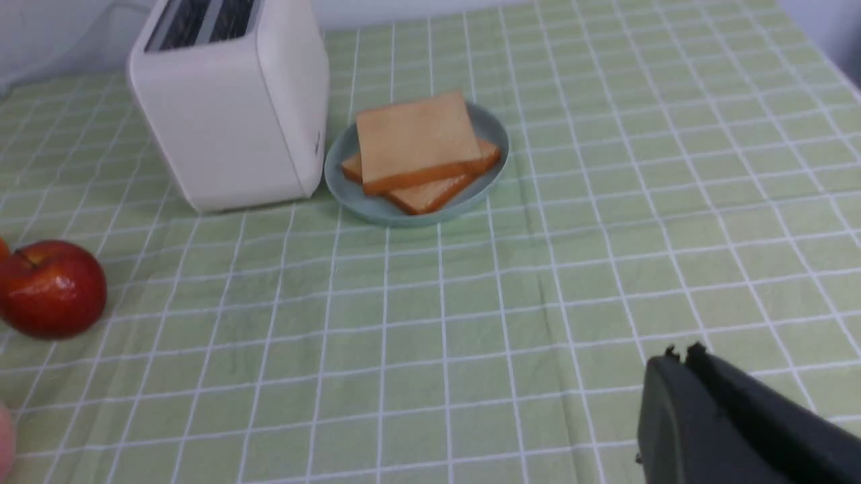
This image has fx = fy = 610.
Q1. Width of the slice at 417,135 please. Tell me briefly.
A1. About 11.3 centimeters, judging by the image.

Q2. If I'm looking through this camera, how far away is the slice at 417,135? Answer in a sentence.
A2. The depth is 61.1 centimeters.

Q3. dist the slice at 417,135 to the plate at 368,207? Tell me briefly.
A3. Roughly 8.9 centimeters.

